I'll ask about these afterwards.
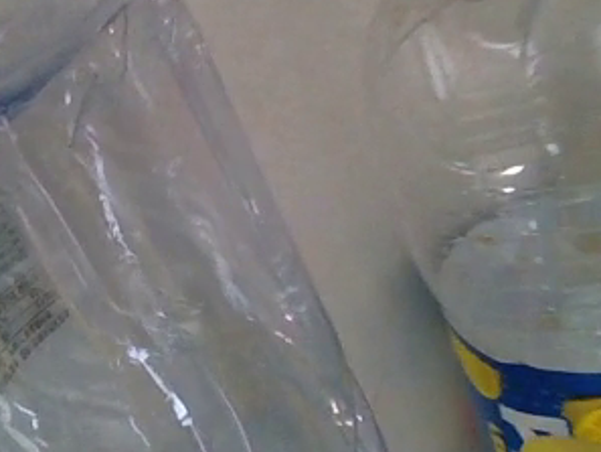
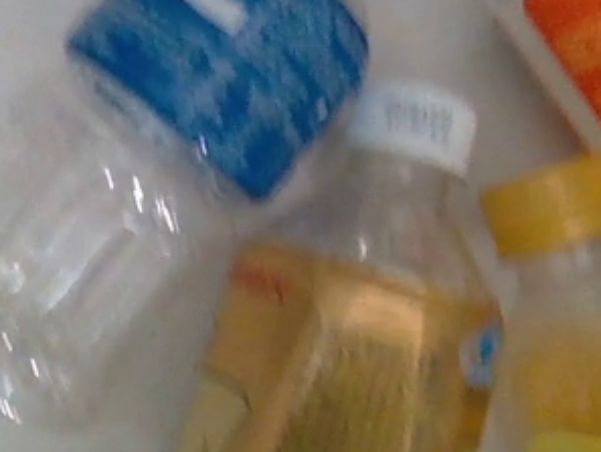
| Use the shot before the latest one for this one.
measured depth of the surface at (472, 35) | 13.0 centimetres. |
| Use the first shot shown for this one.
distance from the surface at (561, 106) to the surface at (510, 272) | 3.0 centimetres. |
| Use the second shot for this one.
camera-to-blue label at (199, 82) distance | 16.6 centimetres. |
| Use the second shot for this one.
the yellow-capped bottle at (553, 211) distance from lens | 19.4 centimetres. |
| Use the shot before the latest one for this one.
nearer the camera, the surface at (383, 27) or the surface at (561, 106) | The surface at (561, 106). |
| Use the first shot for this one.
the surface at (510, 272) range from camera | 14.3 centimetres. |
